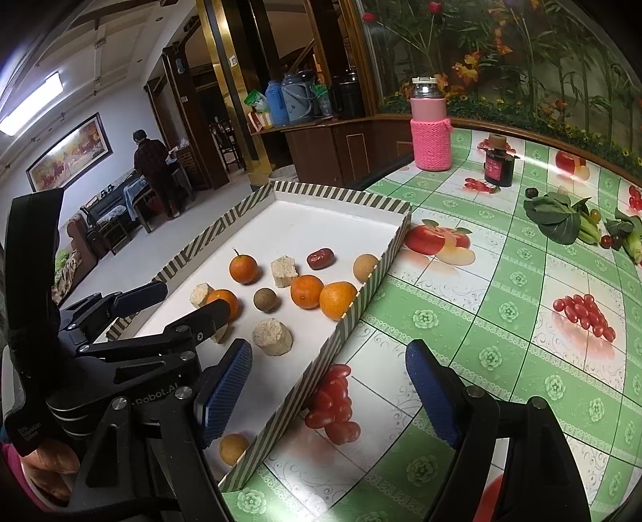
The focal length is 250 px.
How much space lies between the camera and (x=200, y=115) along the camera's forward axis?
8.801 ft

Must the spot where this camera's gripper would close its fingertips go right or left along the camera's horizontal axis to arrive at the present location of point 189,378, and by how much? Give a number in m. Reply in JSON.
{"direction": "left", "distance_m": 0.063}

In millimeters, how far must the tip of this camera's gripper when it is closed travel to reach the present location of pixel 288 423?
74

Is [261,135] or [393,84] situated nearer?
[393,84]

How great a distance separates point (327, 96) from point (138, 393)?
167.8cm

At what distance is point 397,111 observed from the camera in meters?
1.106

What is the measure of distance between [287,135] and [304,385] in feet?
5.530

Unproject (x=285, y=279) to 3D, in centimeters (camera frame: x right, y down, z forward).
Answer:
(-4.2, 0.3, 24.1)

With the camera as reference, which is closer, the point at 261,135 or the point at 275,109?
the point at 275,109

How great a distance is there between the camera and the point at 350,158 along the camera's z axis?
1.371 m

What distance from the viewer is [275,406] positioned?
0.535 ft

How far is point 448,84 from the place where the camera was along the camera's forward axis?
0.821m

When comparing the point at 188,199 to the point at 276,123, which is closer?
the point at 276,123

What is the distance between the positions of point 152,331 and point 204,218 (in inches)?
105.53

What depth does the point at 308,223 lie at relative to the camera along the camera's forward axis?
0.324 meters

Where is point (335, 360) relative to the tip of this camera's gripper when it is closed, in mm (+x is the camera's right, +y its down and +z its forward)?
(5, 30, 58)

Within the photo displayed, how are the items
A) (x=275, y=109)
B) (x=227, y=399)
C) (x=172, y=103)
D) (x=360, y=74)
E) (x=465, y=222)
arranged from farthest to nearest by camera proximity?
(x=172, y=103), (x=275, y=109), (x=360, y=74), (x=465, y=222), (x=227, y=399)

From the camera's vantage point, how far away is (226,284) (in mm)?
267

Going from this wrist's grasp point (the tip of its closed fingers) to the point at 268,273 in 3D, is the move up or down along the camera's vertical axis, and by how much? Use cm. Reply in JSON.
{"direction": "up", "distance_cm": 4.0}

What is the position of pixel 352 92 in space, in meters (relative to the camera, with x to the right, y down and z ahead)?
(0.140, -1.031, 1.103)

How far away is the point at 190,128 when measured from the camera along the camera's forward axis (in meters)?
2.634

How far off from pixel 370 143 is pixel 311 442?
1500 millimetres

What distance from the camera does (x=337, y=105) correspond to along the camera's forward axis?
1.215 m

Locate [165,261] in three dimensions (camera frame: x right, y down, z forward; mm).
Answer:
(-1574, -149, 2019)

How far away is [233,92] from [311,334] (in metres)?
2.242

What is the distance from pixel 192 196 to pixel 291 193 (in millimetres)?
3690

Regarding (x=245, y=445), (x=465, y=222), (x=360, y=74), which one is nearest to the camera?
(x=245, y=445)
